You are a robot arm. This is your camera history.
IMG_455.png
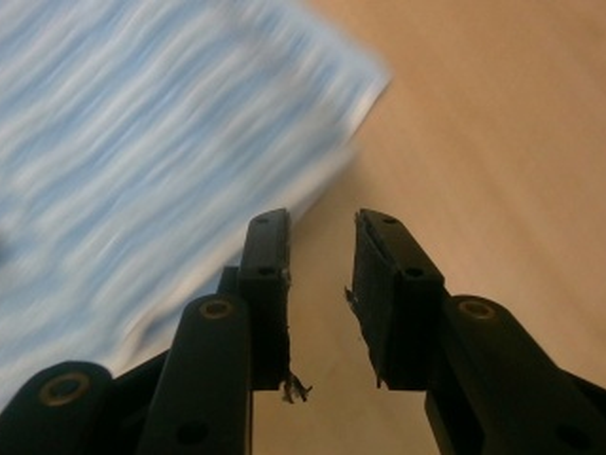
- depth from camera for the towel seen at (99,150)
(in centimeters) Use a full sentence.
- Looking through the camera, the towel seen at (99,150) is about 17.4 cm away.
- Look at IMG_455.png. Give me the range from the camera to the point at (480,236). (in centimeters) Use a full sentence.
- In camera coordinates, the point at (480,236) has a depth of 20.7 cm.
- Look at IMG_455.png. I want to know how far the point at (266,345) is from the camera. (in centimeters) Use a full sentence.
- The point at (266,345) sits 7.7 cm from the camera.
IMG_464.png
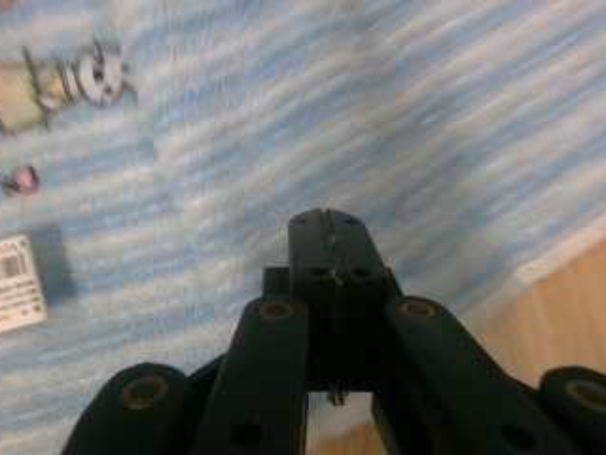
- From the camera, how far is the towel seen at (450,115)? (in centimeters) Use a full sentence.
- The distance between the lens and the towel seen at (450,115) is 14.4 cm.
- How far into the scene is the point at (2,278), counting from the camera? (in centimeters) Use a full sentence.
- The photo places the point at (2,278) at a depth of 12.8 cm.
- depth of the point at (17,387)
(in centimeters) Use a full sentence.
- In this image, the depth of the point at (17,387) is roughly 12.8 cm.
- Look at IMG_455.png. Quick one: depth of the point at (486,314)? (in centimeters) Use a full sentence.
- Measured from the camera, the point at (486,314) is 7.2 cm away.
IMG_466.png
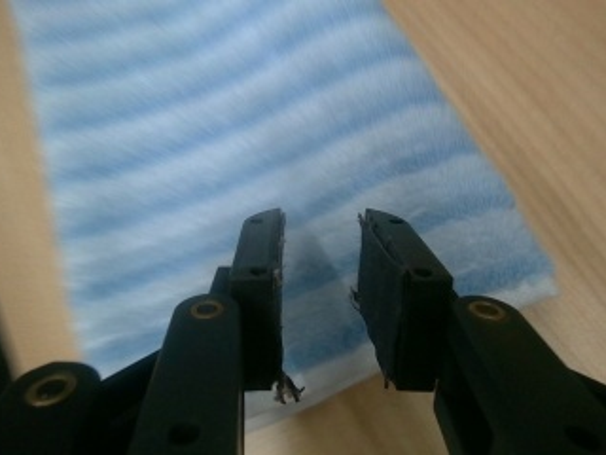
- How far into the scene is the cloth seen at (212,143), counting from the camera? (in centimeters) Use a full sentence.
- From the lens, the cloth seen at (212,143) is about 15.9 cm away.
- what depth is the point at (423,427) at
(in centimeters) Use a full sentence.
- Along the camera's viewing axis, the point at (423,427) is 12.8 cm out.
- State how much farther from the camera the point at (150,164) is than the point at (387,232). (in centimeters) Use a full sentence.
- The range offset of the point at (150,164) beyond the point at (387,232) is 6.4 cm.
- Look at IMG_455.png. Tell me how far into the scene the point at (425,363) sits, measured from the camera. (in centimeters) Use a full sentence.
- Measured from the camera, the point at (425,363) is 7.8 cm away.
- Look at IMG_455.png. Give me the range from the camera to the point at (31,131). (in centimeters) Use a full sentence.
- By my estimate, the point at (31,131) is 17.0 cm from the camera.
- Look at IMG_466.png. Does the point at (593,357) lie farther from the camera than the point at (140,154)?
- No
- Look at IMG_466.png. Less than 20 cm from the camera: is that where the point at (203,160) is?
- Yes
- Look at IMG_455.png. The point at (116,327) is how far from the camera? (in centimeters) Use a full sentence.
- The camera sees the point at (116,327) at a depth of 16.6 cm.
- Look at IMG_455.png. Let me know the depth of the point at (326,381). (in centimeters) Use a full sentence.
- Measured from the camera, the point at (326,381) is 18.3 cm away.
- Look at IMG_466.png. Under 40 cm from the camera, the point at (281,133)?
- Yes
